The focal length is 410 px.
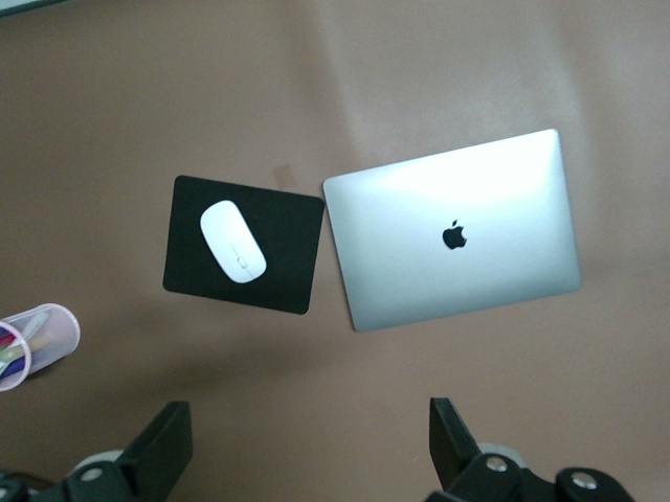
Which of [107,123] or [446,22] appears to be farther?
[107,123]

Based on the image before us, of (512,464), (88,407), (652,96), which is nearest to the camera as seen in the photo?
(512,464)

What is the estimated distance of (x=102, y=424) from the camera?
1.967ft

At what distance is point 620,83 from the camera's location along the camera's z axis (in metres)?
0.495

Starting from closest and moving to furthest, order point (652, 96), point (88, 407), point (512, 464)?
point (512, 464)
point (652, 96)
point (88, 407)

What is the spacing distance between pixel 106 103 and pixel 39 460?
54.2 centimetres

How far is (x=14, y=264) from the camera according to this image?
0.577 metres

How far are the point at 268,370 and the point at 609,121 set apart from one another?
1.812 feet

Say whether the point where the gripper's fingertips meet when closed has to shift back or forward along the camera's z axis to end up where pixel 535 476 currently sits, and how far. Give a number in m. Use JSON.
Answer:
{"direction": "back", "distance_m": 0.058}

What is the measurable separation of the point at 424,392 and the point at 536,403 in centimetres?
15.3

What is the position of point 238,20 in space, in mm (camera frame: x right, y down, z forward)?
(-128, -302, 516)

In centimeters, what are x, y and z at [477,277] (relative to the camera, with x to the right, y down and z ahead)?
(18.3, 2.9, 53.2)

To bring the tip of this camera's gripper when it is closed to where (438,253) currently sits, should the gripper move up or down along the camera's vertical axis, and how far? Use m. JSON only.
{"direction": "up", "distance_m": 0.065}

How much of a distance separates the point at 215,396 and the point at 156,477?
497 mm

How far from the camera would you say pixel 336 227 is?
21.08 inches

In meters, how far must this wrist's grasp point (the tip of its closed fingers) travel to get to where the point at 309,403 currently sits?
0.437

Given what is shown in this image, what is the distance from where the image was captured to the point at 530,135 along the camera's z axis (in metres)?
0.506

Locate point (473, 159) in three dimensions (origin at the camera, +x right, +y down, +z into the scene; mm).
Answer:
(172, -122, 514)

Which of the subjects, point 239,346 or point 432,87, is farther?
point 239,346

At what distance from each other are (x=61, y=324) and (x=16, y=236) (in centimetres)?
14.3

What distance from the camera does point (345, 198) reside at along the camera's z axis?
1.738ft

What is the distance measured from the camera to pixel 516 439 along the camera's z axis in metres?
0.560

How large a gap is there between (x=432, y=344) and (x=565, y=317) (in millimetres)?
179

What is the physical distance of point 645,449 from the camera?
549mm

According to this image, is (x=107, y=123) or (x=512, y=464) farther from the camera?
(x=107, y=123)

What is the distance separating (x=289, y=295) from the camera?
0.557 m

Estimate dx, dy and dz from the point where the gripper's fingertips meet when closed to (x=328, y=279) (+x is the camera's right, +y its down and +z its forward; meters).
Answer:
(-0.003, -0.029, 0.386)
